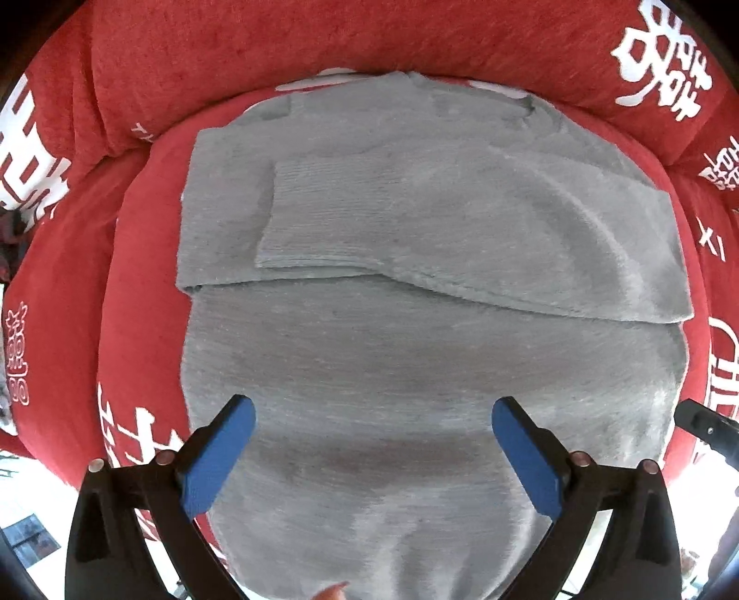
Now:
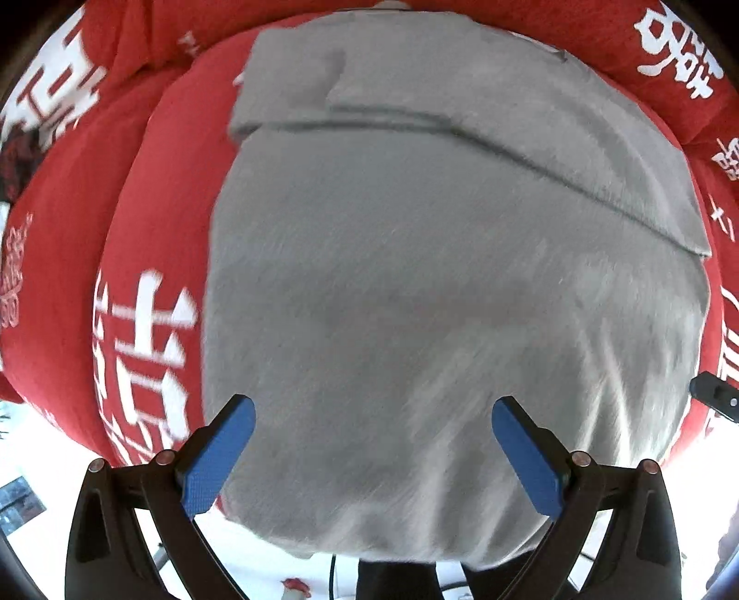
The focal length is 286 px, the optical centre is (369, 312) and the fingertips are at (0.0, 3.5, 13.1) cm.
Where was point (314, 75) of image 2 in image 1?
[248, 210]
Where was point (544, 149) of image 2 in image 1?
[491, 273]
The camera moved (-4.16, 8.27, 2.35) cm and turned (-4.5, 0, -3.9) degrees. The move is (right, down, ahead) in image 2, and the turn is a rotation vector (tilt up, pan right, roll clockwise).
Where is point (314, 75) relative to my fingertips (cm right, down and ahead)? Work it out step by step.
Same point in image 1: (248, 210)
Lens distortion: too large to triangulate
Depth by eye ≈ 14.8 cm
Right of the camera ≈ -3.9 cm
Down from the camera ≈ -16.8 cm
Offset = (right, down, depth) - fingertips = (-3.9, -16.8, 14.8) - (0.0, 3.5, 13.1) = (-3.9, -20.3, 1.7) cm
Between the fingers? no
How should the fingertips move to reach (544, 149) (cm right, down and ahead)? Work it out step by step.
Same point in image 1: (491, 273)
Lens distortion: too large to triangulate
Depth by eye ≈ 14.9 cm
Right of the camera ≈ 12.4 cm
Down from the camera ≈ -11.6 cm
Offset = (right, down, depth) - fingertips = (12.4, -11.6, 14.9) - (0.0, 3.5, 13.1) = (12.4, -15.1, 1.8) cm
Between the fingers? no
